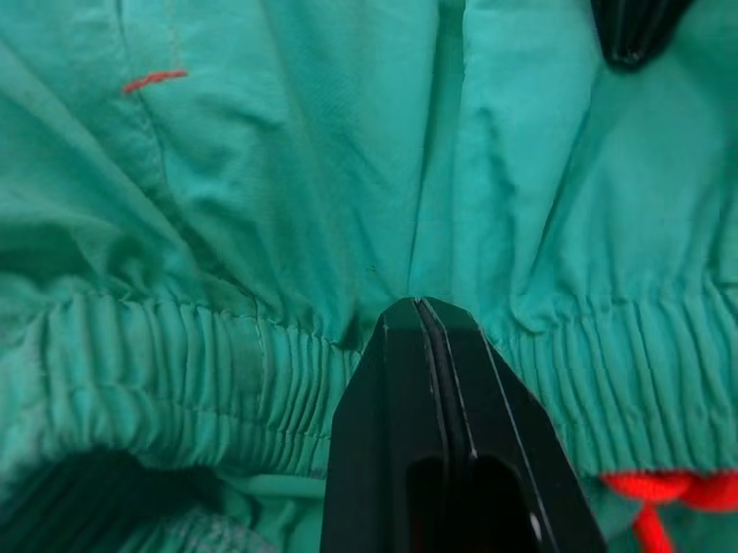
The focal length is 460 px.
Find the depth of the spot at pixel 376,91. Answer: around 0.095 m
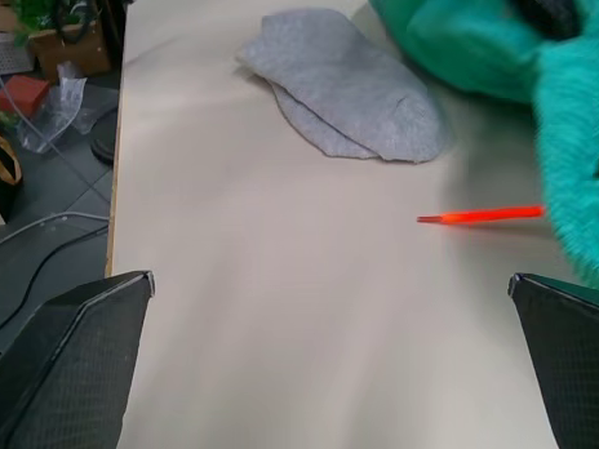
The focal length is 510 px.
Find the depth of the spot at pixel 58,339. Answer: around 0.065 m
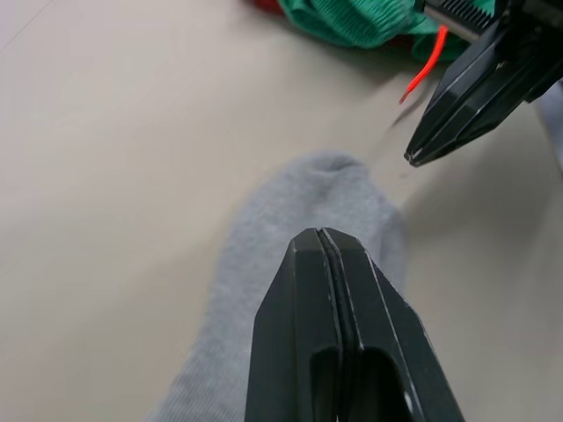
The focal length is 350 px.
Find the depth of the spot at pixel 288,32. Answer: around 0.252 m
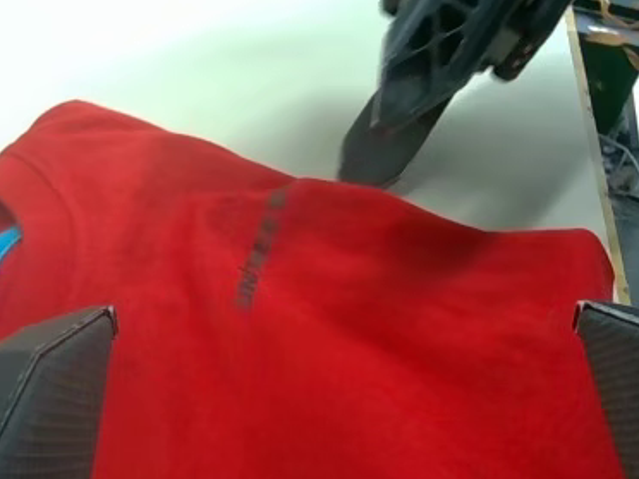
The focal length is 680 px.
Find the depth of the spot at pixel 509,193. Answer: around 0.274 m
